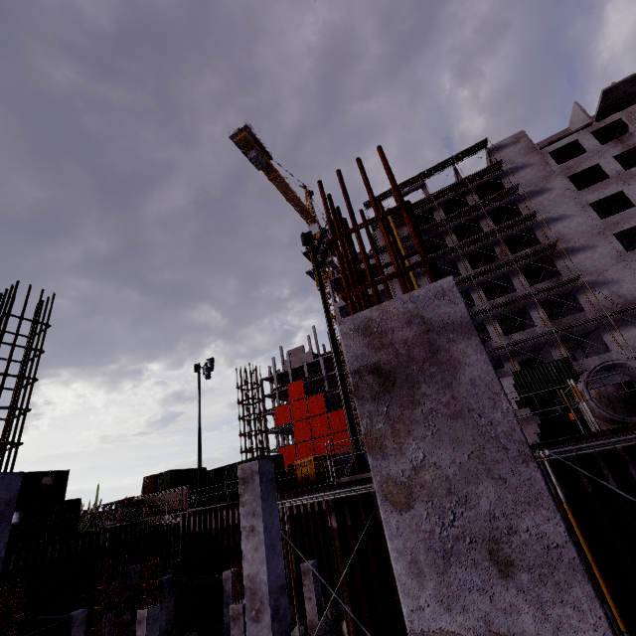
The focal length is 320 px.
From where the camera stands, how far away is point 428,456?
4.16ft

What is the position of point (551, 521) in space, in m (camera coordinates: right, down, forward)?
(0.76, 0.66, 1.04)

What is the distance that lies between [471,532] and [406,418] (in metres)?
0.43

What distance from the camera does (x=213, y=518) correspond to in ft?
70.7

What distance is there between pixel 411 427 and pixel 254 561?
7128 millimetres

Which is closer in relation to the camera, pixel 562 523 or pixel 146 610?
pixel 562 523

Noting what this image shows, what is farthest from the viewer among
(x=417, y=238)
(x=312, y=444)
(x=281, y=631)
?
(x=312, y=444)

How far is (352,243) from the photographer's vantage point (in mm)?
2445

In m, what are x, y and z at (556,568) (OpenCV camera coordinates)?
(0.75, 0.79, 1.00)

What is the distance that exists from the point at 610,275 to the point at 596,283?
125 centimetres

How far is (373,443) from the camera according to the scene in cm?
138

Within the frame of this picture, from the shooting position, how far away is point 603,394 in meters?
10.7

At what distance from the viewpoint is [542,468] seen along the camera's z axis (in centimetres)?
822

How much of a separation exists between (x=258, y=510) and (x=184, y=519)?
67.5ft

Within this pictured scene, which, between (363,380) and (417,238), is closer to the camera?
(363,380)

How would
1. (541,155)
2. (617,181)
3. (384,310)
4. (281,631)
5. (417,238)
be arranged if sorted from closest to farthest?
(384,310) < (417,238) < (281,631) < (617,181) < (541,155)

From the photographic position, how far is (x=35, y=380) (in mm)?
4164

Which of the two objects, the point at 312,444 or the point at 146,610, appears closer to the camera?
the point at 146,610

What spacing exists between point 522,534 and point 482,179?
44.6 m

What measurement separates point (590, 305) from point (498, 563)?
121 feet

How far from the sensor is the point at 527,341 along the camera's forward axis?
29688mm

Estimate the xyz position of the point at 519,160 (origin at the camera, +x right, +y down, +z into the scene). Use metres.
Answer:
(23.16, -18.13, 36.59)

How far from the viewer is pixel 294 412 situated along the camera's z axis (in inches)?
2527
